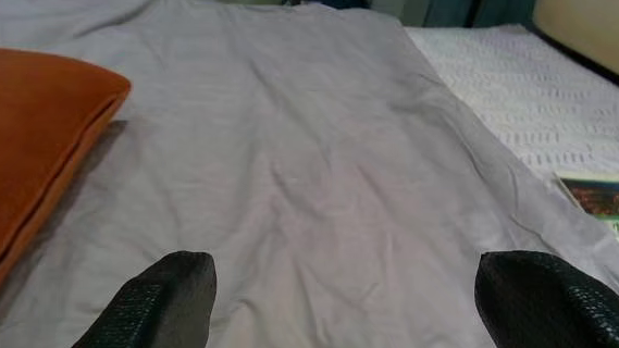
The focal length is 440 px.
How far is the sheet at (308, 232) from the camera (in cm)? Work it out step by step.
Real size ≈ 63.4 cm
Edge pixels: (47, 232), (610, 232)
Size in the image = 610 - 47 = 563 px
Distance from the camera = focal length * real size / size in the image = 440 * 63.4 / 563 = 49.5 cm
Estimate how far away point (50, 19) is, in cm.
81.7
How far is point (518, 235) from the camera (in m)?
0.514
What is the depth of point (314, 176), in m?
0.562
